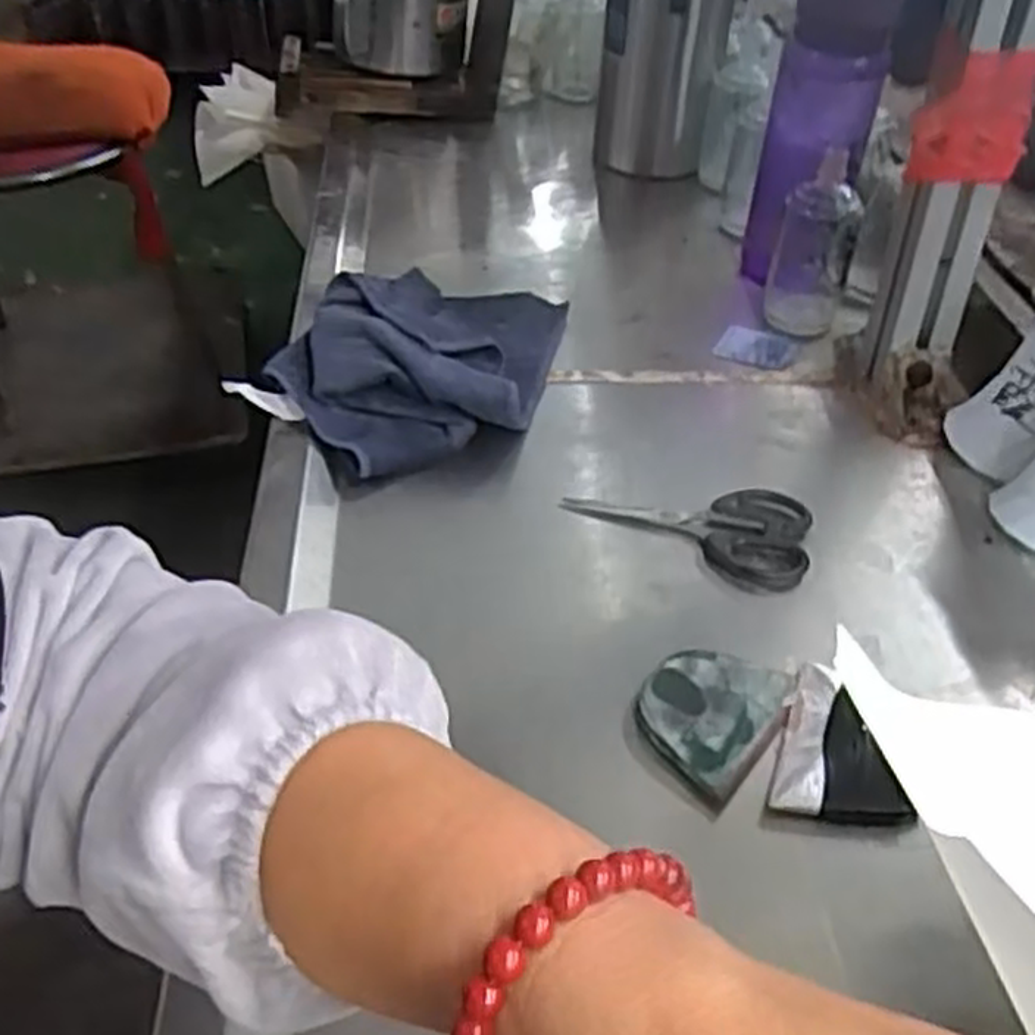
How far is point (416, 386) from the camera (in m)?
0.641
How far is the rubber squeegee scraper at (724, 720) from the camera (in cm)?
46.8
